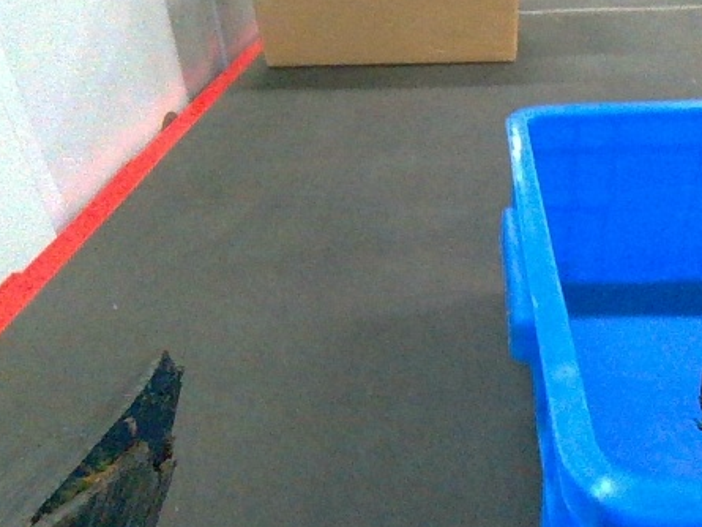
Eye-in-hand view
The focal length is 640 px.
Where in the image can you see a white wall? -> x=2, y=78
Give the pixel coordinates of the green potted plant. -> no green potted plant in view
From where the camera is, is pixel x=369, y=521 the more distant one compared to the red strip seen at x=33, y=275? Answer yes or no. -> no
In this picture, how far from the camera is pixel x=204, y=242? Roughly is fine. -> about 70 centimetres
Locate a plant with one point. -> no plant visible
